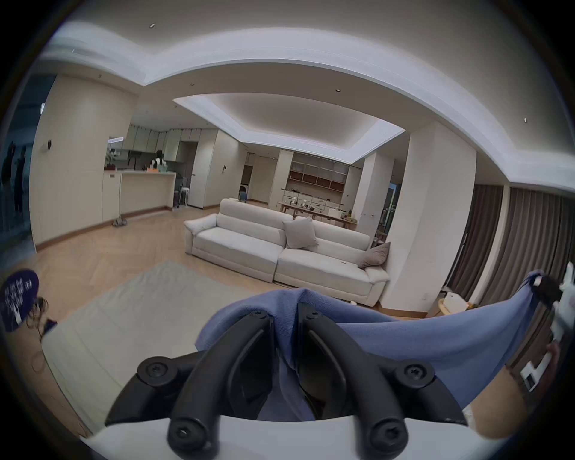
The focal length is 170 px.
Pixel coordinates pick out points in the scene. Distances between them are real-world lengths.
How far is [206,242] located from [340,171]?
14.249 feet

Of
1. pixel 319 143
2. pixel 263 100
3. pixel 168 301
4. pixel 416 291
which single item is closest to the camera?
pixel 168 301

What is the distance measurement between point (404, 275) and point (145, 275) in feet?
7.65

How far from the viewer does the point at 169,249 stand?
6.718ft

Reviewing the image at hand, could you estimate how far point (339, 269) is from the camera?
6.291 feet

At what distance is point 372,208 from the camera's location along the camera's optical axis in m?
3.39

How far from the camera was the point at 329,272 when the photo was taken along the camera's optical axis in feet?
6.00

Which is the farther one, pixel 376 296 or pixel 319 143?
pixel 319 143

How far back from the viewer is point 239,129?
15.230 feet

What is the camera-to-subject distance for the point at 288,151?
4.94m

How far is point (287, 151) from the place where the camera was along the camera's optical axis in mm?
4944

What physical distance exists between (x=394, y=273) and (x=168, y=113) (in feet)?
17.12

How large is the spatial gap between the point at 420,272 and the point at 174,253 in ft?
10.15

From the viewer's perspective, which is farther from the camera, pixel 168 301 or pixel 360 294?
pixel 360 294

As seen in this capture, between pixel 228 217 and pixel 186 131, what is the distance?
159.03 inches

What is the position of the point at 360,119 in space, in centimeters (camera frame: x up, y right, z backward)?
(199.3, 130.3, -242.4)

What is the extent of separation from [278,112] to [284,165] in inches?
82.47

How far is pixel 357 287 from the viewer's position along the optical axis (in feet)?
5.87

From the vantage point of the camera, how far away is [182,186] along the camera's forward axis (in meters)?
4.58

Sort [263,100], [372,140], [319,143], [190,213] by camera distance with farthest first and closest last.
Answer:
[319,143] > [190,213] > [372,140] > [263,100]

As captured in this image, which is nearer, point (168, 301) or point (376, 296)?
point (168, 301)

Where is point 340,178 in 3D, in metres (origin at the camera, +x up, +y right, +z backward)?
(1.590, 1.623, -4.886)

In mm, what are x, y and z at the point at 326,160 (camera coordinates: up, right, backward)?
(2135, 1200, -4825)
